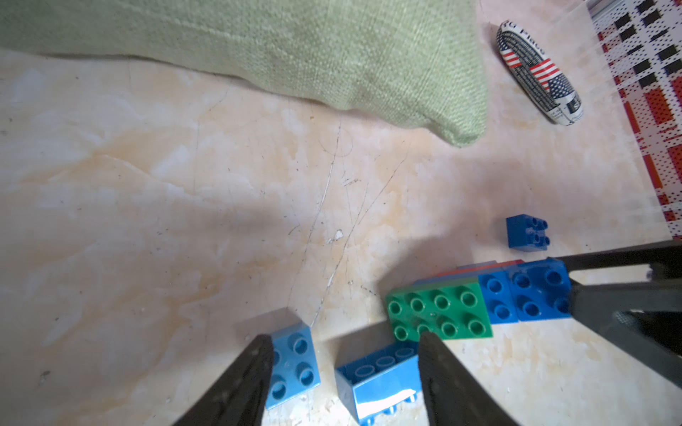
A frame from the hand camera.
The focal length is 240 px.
Of the statements the green brick at (444,306) is nearer or the blue square brick at (526,228) is nearer, regarding closeness to the lens, which one holds? -> The green brick is nearer.
Which way does the blue square brick at (526,228) travel if it's shoved inward, toward the photo's middle, right or left? -> Left.
Suppose a leash fixed at the camera lets a toy go as far as the blue square brick at (526,228) at most. Could the toy get to the small light-blue brick at (380,380)? -> Yes.
As a diptych made by cutting this image in two, which panel shows the green brick at (444,306), right or left? -> Right.
